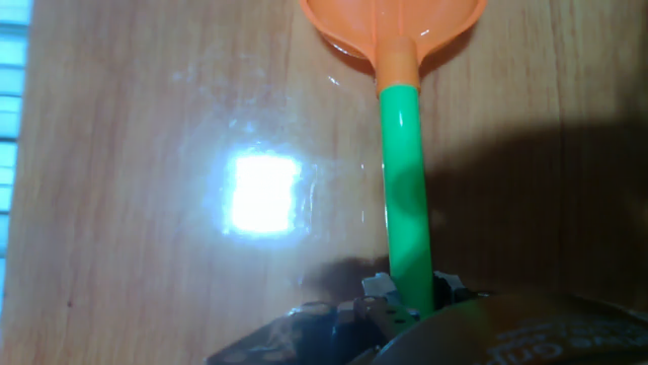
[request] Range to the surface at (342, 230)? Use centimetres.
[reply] 28.8
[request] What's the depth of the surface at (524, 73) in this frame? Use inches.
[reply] 11.4
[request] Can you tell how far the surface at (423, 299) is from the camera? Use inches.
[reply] 7.0
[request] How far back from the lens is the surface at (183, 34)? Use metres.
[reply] 0.288
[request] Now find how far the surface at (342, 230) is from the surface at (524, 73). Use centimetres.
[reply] 15.1
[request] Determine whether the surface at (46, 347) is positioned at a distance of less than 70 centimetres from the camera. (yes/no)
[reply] Yes.
